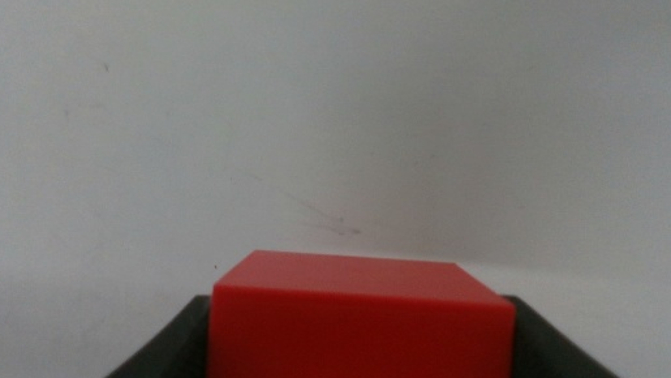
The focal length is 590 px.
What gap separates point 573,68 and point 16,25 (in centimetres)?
17.3

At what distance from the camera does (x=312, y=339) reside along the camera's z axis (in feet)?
0.326

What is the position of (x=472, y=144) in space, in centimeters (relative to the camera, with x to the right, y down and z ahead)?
(4.2, -1.4, 18.1)

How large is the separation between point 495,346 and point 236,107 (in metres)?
0.110

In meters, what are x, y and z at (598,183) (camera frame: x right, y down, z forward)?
(0.079, -0.002, 0.181)

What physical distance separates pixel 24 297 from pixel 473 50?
0.161 m

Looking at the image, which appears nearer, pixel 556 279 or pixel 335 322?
pixel 335 322

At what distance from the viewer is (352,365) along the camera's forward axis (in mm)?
100

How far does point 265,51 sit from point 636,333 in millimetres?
141

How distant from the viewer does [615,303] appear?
182mm

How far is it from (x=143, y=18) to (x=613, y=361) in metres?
0.178

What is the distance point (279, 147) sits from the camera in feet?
0.599

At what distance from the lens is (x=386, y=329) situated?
10.0 centimetres

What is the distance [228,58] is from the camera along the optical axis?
182mm

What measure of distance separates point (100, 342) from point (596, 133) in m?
0.166

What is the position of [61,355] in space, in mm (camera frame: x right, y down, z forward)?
(-88, 53, 186)

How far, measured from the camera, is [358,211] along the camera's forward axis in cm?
18.3

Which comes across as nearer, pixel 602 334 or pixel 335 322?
pixel 335 322

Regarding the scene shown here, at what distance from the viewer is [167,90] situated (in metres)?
0.183

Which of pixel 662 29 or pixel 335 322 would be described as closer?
pixel 335 322

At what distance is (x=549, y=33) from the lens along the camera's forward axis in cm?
18.0
